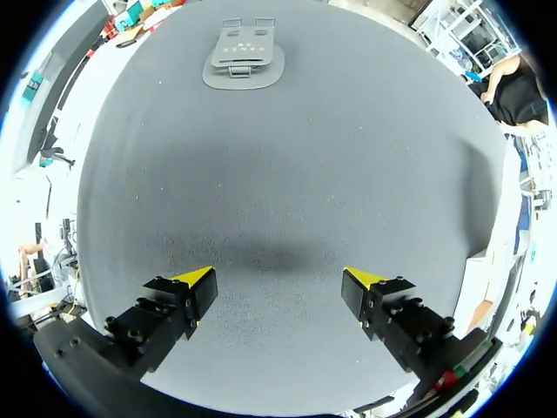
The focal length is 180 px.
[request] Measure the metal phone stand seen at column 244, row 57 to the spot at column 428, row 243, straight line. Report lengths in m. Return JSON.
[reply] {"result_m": 0.265}
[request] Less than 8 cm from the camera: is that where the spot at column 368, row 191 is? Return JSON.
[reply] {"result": false}
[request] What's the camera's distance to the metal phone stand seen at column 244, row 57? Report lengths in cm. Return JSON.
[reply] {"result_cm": 12.6}
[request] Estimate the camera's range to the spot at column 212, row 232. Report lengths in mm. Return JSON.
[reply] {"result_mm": 133}
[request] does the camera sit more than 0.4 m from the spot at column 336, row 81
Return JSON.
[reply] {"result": false}
